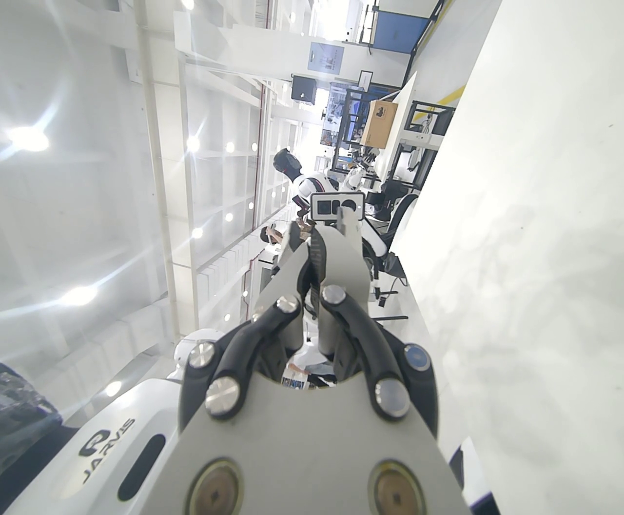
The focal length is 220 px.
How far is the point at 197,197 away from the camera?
12.124 feet

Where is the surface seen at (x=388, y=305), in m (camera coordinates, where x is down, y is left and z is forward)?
(0.810, -0.750, 2.725)

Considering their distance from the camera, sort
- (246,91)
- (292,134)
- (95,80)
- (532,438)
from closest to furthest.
(532,438)
(95,80)
(246,91)
(292,134)

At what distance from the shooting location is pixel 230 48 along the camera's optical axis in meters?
3.310

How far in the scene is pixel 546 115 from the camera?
210mm

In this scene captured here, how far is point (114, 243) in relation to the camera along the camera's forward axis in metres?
2.896

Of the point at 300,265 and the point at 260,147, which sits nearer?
the point at 300,265

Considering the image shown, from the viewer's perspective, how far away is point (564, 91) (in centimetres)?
19.5

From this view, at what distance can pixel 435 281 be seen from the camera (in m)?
0.368

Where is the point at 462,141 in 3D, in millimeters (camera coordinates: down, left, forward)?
(-169, -227, 367)

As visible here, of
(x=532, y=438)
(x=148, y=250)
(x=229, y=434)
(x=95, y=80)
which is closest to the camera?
(x=229, y=434)

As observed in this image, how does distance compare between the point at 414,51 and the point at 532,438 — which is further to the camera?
the point at 414,51

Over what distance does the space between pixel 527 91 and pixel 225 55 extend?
174.72 inches

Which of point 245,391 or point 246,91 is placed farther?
point 246,91

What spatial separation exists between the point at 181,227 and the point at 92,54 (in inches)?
82.24

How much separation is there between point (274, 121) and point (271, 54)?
5.677 ft

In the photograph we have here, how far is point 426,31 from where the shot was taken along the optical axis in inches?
130.42

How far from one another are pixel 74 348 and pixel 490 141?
445.4 centimetres

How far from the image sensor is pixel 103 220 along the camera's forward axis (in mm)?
2726

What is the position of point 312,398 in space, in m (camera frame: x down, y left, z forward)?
(0.044, 0.005, 0.061)

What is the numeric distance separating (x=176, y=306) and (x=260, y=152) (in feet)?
11.309

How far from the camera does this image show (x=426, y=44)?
3.455m

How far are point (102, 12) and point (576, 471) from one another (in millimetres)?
4286
